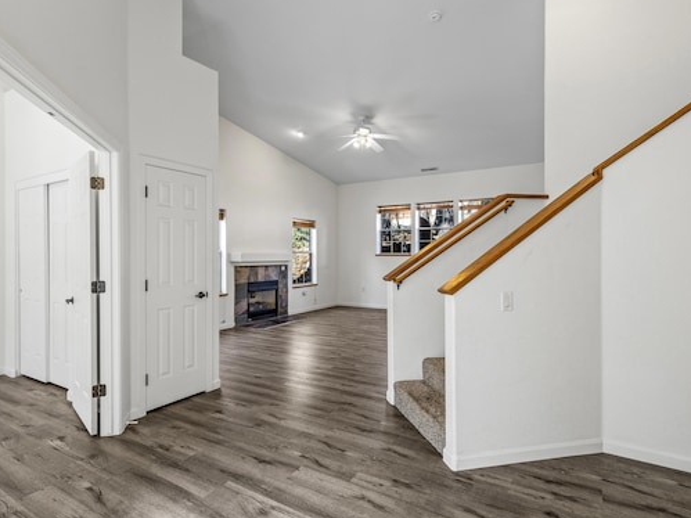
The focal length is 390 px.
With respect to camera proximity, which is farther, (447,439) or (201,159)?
(201,159)

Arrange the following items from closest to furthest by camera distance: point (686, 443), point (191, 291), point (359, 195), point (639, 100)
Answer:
1. point (686, 443)
2. point (639, 100)
3. point (191, 291)
4. point (359, 195)

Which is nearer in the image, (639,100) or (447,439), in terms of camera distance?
(447,439)

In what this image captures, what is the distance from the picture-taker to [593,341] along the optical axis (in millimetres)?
2409

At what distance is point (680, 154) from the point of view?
219 centimetres

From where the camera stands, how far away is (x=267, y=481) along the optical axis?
7.07ft

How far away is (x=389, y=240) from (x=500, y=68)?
4735 millimetres

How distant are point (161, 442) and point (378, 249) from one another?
6787 millimetres

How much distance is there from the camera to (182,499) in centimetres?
200

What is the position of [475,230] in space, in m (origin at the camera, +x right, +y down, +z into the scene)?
(1.08, -0.24, 3.23)

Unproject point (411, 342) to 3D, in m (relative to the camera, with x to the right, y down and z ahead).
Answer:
(0.55, 0.69, 3.24)

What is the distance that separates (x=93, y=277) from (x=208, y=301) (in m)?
1.00

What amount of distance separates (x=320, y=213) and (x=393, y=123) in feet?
10.7

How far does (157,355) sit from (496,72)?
4.70 m

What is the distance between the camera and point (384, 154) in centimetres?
743

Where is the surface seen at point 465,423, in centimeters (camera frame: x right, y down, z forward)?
(69, 94, 224)

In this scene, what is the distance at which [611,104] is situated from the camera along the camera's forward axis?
2851 mm

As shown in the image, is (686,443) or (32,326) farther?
(32,326)

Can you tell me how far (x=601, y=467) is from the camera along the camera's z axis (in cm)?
227

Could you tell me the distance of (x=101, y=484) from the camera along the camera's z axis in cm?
213

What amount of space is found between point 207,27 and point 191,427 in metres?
3.97

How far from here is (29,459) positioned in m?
2.37

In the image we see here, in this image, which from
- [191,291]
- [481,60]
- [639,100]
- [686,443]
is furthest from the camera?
[481,60]
